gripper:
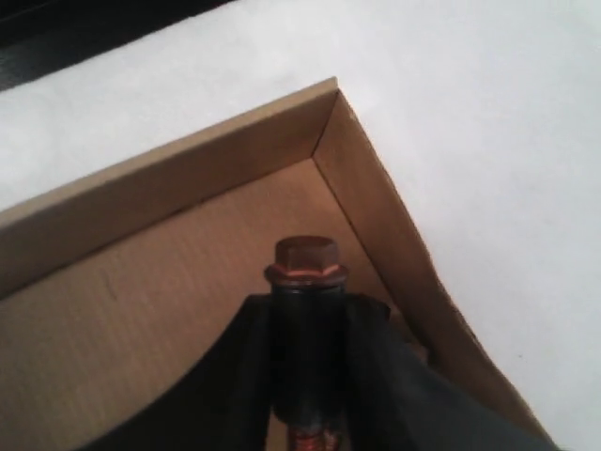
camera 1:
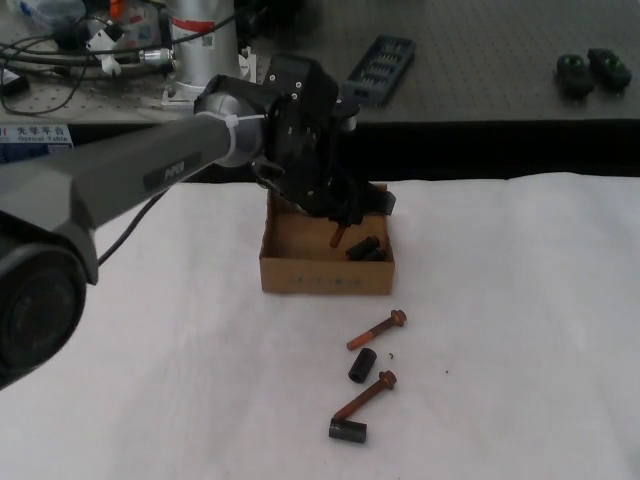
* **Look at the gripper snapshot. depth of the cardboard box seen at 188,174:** 13.9 centimeters.
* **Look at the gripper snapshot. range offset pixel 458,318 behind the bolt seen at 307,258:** 2.7 centimeters.
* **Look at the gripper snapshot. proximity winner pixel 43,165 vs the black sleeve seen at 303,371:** The black sleeve seen at 303,371.
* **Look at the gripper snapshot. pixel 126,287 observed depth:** 15.5 centimeters.
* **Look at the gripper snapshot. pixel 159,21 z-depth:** 18.9 centimeters.
